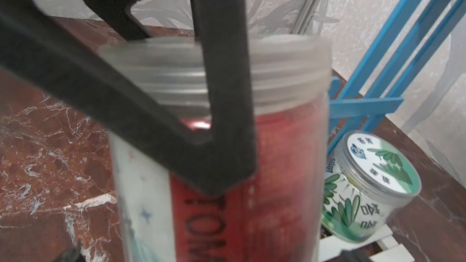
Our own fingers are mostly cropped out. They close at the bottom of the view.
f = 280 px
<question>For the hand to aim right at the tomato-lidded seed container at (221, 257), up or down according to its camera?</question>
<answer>Up.</answer>
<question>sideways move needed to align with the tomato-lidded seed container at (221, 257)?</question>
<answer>Right by 0.1 inches.</answer>
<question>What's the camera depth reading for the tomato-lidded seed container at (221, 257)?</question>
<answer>3.3 inches.</answer>
